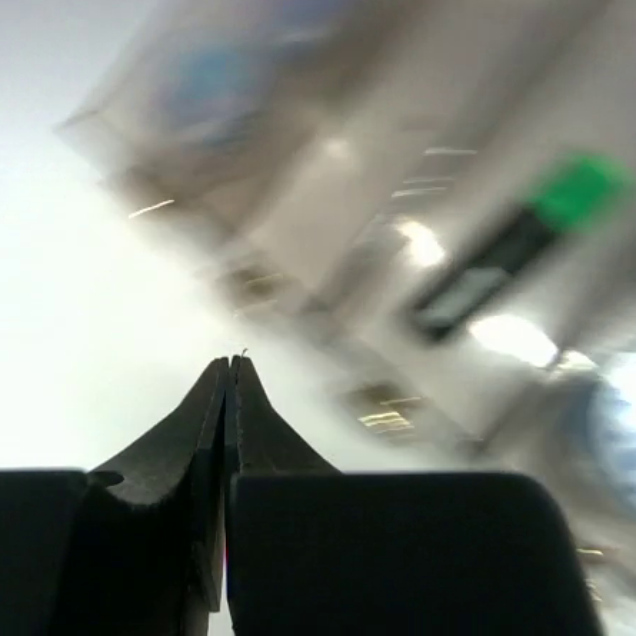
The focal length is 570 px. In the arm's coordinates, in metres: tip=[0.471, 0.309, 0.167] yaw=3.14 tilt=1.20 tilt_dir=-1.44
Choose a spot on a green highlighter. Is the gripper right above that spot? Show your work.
Green highlighter: at (580, 189)
Where the gripper would land: (331, 415)
Error right in the picture ≈ 0.117 m
Error up in the picture ≈ 0.087 m
Picture right, in the arm's axes = (cos(yaw), sin(yaw)) = (cos(3.14), sin(3.14)) = (-1.000, 0.002)
Picture up, in the arm's axes = (-sin(yaw), cos(yaw)) = (-0.002, -1.000)
Move = error right × picture right + error up × picture up = 0.117 × (-1.000, 0.002) + 0.087 × (-0.002, -1.000) = (-0.117, -0.087) m
New position = tip + move = (0.471, 0.309) + (-0.117, -0.087) = (0.354, 0.222) m
Distance to move = √((-0.117)² + (-0.087)²) = 0.146 m
Lined up (within 0.02 m)? 0.146 ≥ 0.02, so no
